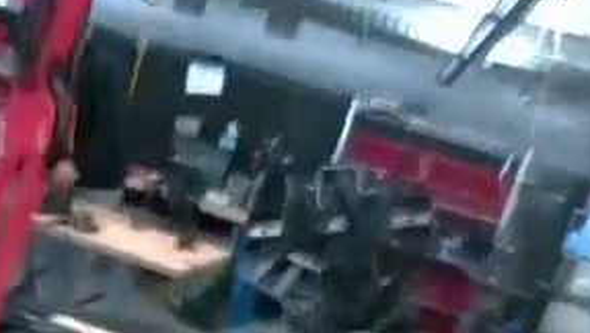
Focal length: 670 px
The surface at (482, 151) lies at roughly fourteen feet from the camera.
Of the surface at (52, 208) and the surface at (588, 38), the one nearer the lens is the surface at (52, 208).
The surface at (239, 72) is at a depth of fifteen feet.
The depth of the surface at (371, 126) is fourteen feet.
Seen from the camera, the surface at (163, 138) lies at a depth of fifteen feet.
